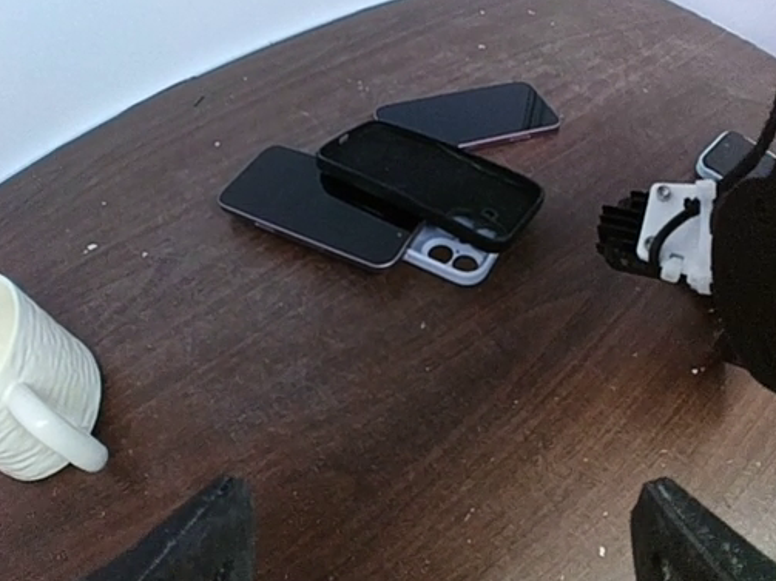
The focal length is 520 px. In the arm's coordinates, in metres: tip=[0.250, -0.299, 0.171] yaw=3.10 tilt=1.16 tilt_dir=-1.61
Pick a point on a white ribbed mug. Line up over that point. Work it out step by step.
White ribbed mug: at (16, 381)
Going straight down, the gripper lands at: (444, 579)
Offset right in the picture ~ -0.210 m
Offset up in the picture ~ 0.052 m
Picture right, in the arm's axes = (cos(yaw), sin(yaw)) = (cos(3.10), sin(3.10)) = (-0.999, 0.042)
Picture up, in the arm's axes = (-sin(yaw), cos(yaw)) = (-0.042, -0.999)
Move = offset right * picture right + offset up * picture up = -0.210 * (-0.999, 0.042) + 0.052 * (-0.042, -0.999) = (0.208, -0.061) m
Target = tip + move = (0.250, -0.299) + (0.208, -0.061) = (0.458, -0.360) m
Length of the move = sqrt(0.208**2 + (-0.061)**2) = 0.217 m
Lined up before moving (within 0.02 m)? 0.217 >= 0.02, so no
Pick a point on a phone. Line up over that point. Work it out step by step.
Phone: at (462, 193)
Going straight down, the gripper lands at: (444, 579)
Offset right in the picture ~ 0.011 m
Offset up in the picture ~ 0.230 m
Picture right, in the arm's axes = (cos(yaw), sin(yaw)) = (cos(3.10), sin(3.10)) = (-0.999, 0.042)
Picture up, in the arm's axes = (-sin(yaw), cos(yaw)) = (-0.042, -0.999)
Move = offset right * picture right + offset up * picture up = 0.011 * (-0.999, 0.042) + 0.230 * (-0.042, -0.999) = (-0.021, -0.229) m
Target = tip + move = (0.250, -0.299) + (-0.021, -0.229) = (0.229, -0.528) m
Length of the move = sqrt((-0.021)**2 + (-0.229)**2) = 0.230 m
Lined up before moving (within 0.02 m)? 0.230 >= 0.02, so no
